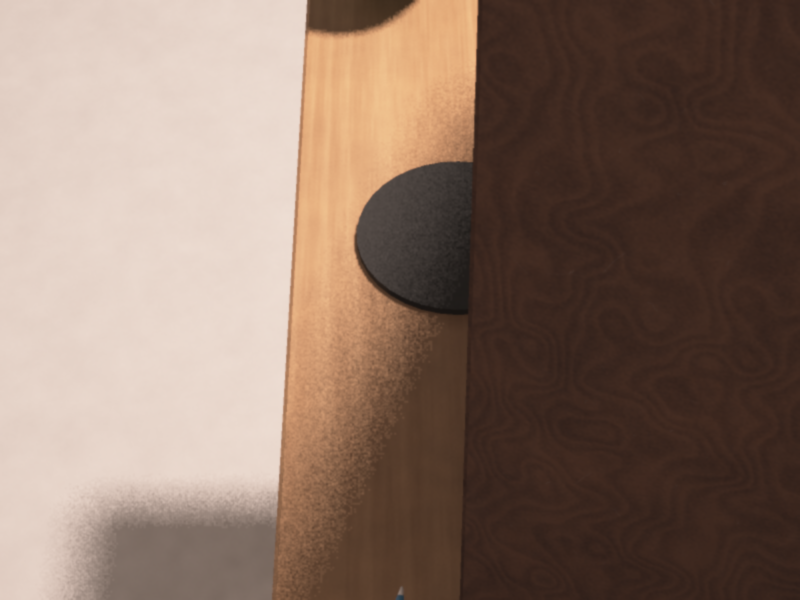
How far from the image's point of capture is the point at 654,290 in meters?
0.40

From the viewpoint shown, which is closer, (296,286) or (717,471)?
(717,471)

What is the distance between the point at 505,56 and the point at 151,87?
1.48 m

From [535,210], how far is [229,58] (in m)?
1.47

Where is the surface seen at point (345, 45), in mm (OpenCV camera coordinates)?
(-31, -144, 825)

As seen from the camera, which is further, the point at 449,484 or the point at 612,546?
the point at 449,484

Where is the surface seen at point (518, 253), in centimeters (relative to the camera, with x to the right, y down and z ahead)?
(3.3, -1.3, 40.7)

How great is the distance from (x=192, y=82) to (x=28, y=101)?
19.9 cm

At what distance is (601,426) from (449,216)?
29.3cm

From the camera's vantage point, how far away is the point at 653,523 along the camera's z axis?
481 millimetres

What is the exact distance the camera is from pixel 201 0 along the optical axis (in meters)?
1.89

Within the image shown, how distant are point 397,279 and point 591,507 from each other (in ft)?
0.79

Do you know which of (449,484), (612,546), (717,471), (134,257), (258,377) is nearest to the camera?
(717,471)

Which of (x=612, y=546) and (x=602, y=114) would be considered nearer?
(x=602, y=114)

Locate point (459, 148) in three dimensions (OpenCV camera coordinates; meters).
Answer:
(0.031, -0.080, 0.769)

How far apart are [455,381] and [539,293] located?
0.26 meters

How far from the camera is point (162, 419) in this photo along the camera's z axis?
1.46 meters

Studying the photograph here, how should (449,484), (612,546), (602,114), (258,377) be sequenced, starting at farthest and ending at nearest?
(258,377), (449,484), (612,546), (602,114)

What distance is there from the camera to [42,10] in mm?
1882

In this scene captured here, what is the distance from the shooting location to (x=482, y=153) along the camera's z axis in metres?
0.38

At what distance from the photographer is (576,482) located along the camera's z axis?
48.0 centimetres

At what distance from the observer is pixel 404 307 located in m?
0.70

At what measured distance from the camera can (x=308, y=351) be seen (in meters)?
0.68
